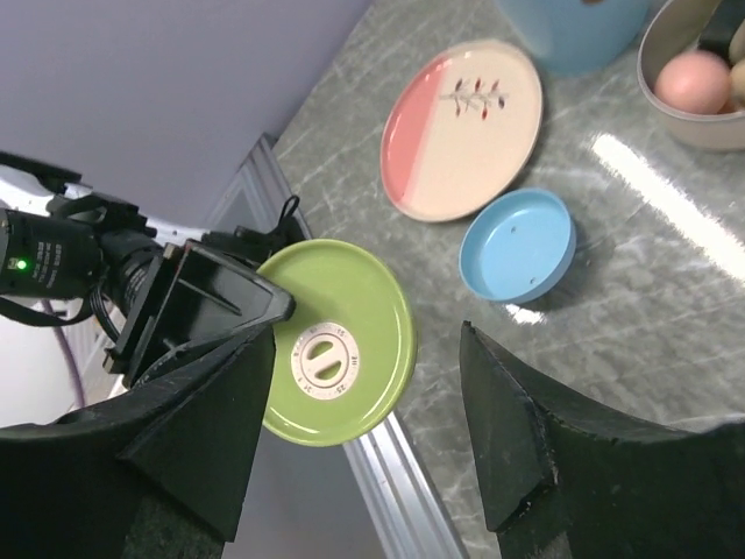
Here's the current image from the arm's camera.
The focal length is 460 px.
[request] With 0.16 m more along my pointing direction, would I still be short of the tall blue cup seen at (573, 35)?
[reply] Yes.
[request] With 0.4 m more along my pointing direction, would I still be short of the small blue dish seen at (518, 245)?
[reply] No.
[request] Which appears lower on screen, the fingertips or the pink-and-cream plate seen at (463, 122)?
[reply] The fingertips.
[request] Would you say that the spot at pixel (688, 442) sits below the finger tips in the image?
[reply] Yes.
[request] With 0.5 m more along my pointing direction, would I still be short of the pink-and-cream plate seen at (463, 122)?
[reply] No.
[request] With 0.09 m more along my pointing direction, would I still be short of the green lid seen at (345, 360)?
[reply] No.
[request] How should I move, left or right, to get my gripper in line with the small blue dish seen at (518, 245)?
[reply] Right.
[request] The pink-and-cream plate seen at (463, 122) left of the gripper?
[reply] No.
